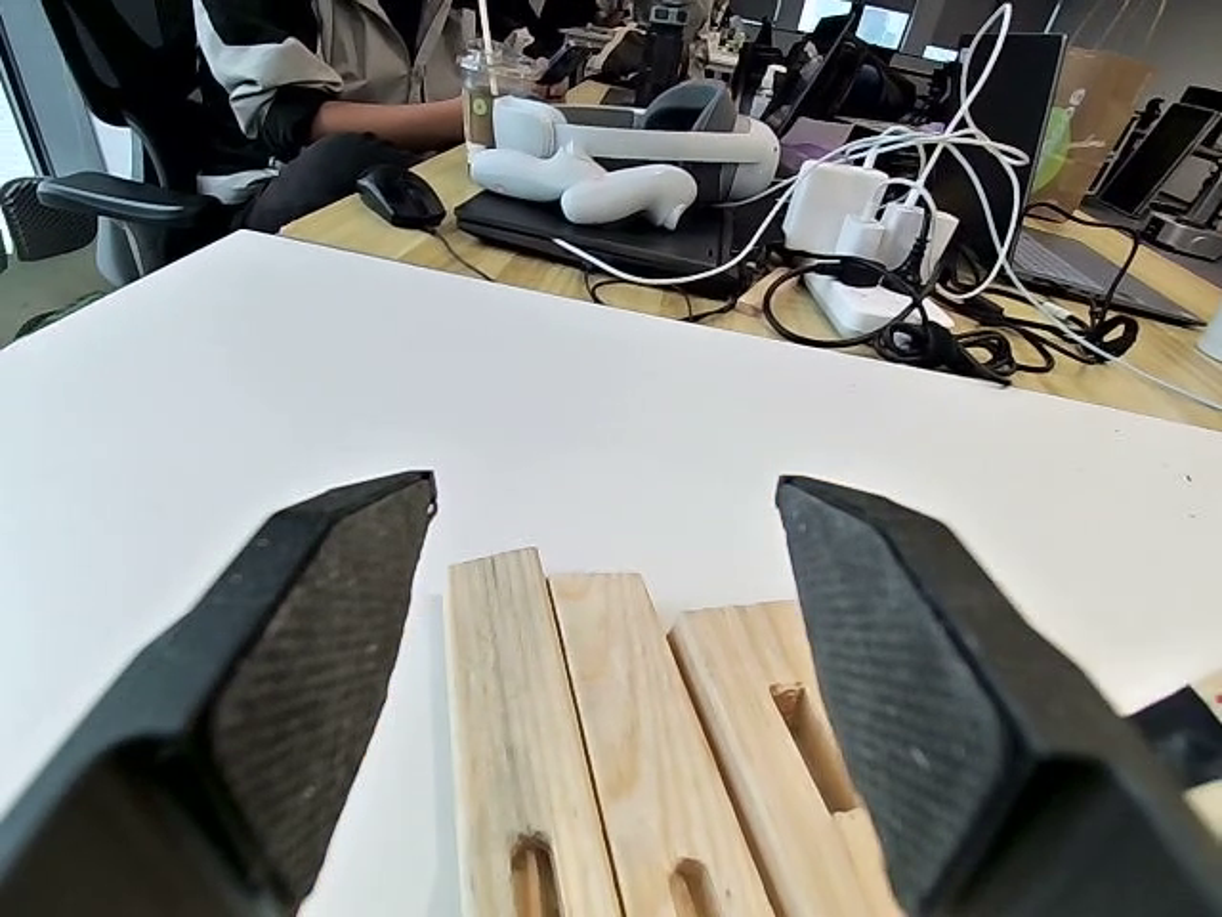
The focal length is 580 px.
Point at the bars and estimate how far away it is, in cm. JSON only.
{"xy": [575, 767], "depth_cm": 15.5}
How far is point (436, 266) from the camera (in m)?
0.471
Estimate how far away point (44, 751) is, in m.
0.155
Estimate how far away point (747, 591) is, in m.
0.239
